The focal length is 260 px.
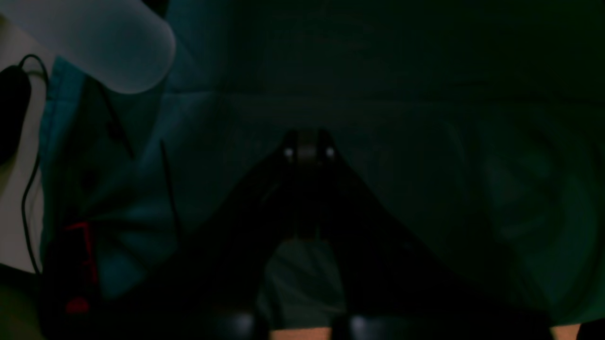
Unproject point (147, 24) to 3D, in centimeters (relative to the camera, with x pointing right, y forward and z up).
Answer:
(-13.0, 20.7, 12.1)

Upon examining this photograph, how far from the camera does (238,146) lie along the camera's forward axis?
8.86 inches

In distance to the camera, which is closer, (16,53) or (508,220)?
(508,220)

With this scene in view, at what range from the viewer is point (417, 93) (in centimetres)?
21.5

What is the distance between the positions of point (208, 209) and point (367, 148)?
14.6 centimetres

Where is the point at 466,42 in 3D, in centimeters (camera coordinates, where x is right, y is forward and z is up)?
(13.4, 21.5, 11.0)

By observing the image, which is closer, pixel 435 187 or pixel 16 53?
pixel 435 187

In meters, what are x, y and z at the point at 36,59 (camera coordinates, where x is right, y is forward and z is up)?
(-0.286, 0.264, 0.119)

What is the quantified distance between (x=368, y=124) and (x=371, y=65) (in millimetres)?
53

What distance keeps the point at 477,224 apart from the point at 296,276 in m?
0.15

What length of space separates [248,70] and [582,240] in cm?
29.9

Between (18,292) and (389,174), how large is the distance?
36.2 centimetres

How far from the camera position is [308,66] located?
0.23 meters

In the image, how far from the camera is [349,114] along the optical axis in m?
0.22

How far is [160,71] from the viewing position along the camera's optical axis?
23.3cm

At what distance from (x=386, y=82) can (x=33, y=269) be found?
0.37 m

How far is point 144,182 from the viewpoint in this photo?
230mm

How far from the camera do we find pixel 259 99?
0.747ft

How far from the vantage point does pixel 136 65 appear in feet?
0.70

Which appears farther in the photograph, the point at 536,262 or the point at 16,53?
the point at 16,53

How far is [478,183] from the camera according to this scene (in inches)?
7.93
